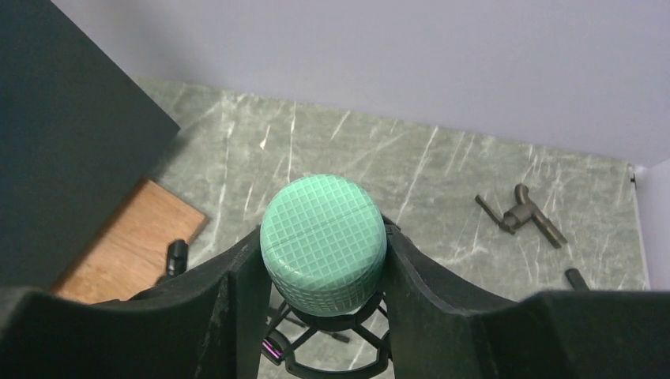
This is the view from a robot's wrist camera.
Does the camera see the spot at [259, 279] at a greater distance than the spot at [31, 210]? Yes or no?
no
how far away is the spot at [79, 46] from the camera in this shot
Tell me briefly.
Estimated at 374 millimeters.
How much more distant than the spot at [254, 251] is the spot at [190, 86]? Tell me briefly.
About 471 millimeters.
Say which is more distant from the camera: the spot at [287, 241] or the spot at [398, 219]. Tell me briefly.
The spot at [398, 219] is deeper.
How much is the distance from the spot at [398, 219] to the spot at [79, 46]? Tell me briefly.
Best guess: 449 millimeters.
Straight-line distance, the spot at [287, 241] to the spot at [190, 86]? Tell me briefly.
Around 561 millimeters, point to point.
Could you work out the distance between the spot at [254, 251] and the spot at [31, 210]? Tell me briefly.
Roughly 427 millimeters.
